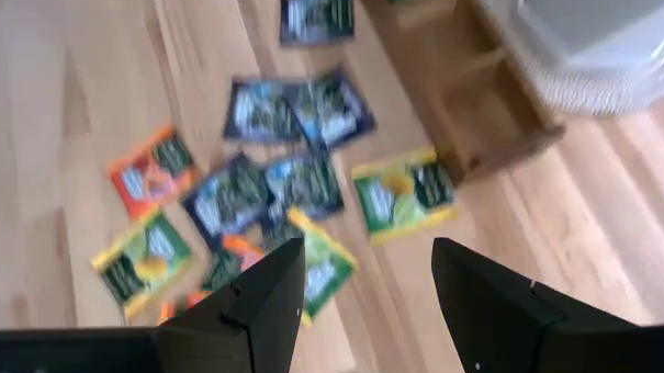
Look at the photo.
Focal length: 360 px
The depth at the spot at (633, 69) is 29.7 cm.
The z-distance from the camera to the spot at (584, 120) is 30.1 cm.
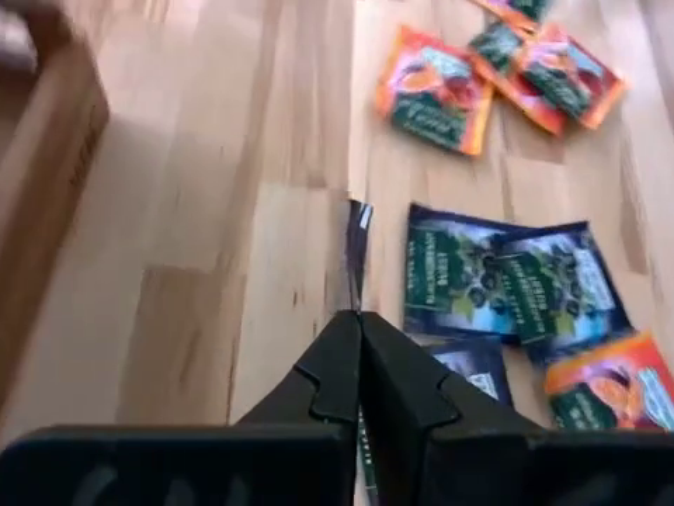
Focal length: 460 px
The depth at the spot at (618, 184) is 27.7 cm.
The z-distance from the camera to the spot at (391, 210) is 23.2 cm.
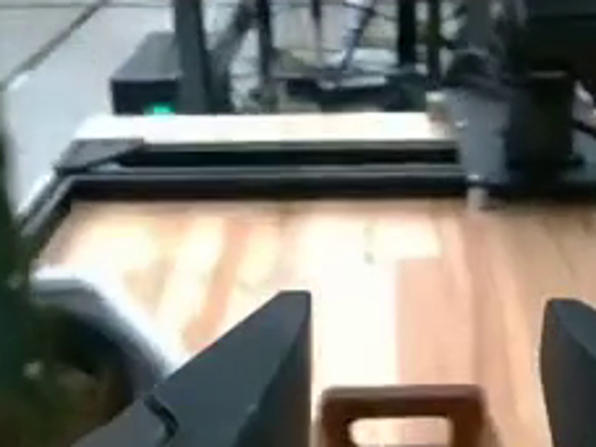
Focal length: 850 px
The depth at the spot at (338, 50) is 291.5 cm.
The z-distance from the camera to the spot at (92, 186) is 67.2 cm.
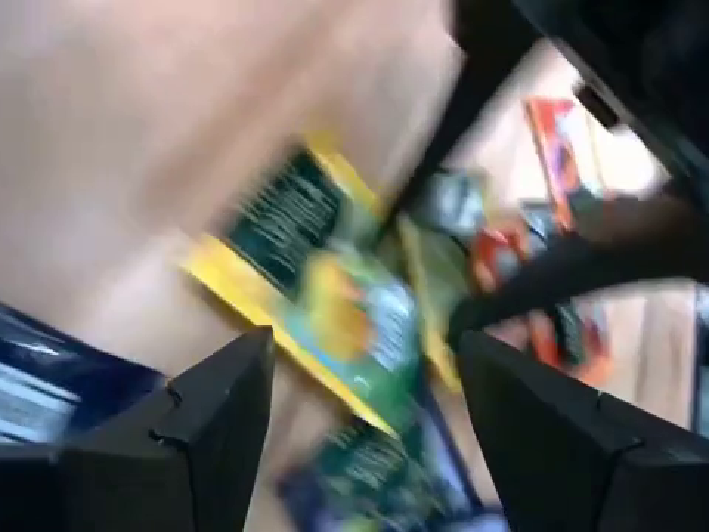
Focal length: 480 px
The depth at the spot at (76, 182) is 10.1 cm.
The z-distance from the camera to the spot at (684, 238) is 12.3 cm.
